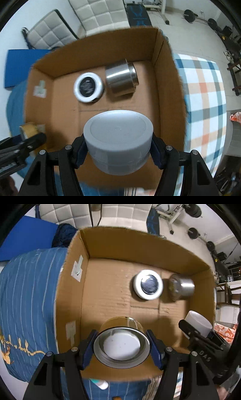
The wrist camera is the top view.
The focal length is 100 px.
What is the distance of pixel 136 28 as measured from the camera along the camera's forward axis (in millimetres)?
132

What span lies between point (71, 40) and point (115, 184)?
940 mm

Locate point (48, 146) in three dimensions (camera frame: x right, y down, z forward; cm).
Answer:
(-23.0, 15.1, 21.0)

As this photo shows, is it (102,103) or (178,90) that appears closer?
(178,90)

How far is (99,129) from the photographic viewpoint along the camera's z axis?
8.6 cm

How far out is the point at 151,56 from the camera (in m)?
0.21

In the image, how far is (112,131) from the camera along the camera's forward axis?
0.08 metres

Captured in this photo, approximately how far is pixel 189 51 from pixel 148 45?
1.28 meters

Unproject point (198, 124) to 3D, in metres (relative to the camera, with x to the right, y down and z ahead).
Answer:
(0.203, 0.066, 0.179)

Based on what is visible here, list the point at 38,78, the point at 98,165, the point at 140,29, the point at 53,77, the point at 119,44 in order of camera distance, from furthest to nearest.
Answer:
the point at 53,77, the point at 38,78, the point at 119,44, the point at 140,29, the point at 98,165

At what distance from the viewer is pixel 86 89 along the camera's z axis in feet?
0.71

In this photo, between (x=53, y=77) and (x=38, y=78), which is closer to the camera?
(x=38, y=78)

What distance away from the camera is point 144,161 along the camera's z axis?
79 mm

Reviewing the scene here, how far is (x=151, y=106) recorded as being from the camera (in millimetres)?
206

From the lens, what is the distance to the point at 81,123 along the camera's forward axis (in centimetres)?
22.8

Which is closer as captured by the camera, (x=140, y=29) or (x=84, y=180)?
(x=140, y=29)

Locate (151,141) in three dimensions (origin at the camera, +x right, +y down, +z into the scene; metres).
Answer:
(0.031, 0.043, 0.085)

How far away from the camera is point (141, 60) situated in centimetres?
22.6

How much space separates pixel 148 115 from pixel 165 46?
145 millimetres

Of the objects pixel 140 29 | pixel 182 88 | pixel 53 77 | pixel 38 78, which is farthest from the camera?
pixel 53 77

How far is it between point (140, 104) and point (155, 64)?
0.322 ft

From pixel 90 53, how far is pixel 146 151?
211 mm

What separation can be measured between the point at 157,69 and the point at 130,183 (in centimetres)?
29.4
